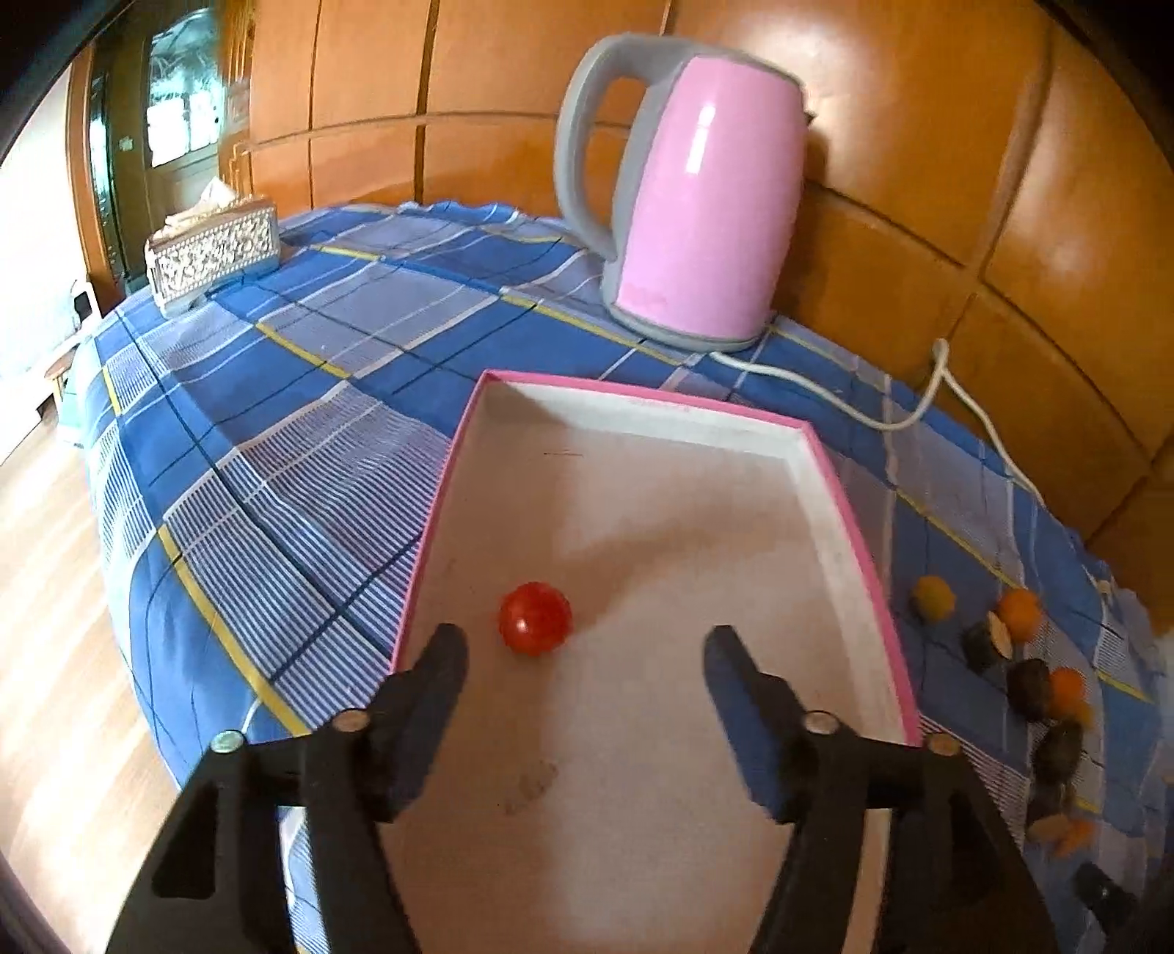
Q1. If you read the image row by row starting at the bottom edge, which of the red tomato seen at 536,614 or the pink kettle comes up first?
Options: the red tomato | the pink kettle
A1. the red tomato

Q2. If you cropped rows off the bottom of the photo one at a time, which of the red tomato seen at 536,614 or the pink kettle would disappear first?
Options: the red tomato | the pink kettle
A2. the red tomato

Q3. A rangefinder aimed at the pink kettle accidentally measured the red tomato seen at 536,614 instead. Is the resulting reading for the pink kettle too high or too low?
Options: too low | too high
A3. too low

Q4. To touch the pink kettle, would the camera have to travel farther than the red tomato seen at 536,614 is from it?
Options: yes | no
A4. yes

